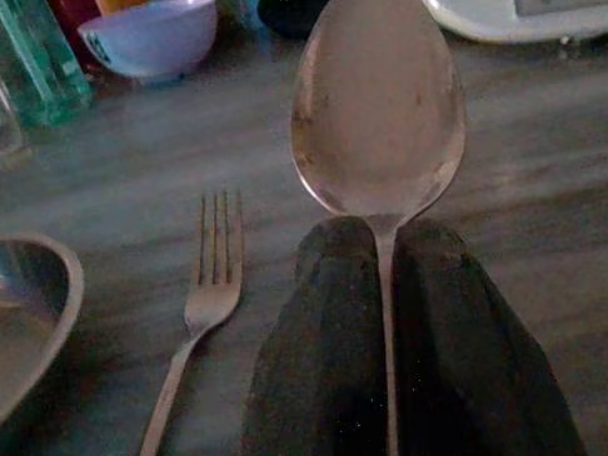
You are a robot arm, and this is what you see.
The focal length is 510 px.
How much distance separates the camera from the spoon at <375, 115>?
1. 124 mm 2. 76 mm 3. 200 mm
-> 1
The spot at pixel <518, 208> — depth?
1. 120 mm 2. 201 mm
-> 2
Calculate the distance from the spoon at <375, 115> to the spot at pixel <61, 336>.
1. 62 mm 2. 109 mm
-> 2
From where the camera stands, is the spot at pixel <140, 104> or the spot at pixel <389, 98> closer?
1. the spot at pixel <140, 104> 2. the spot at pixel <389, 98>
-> 2
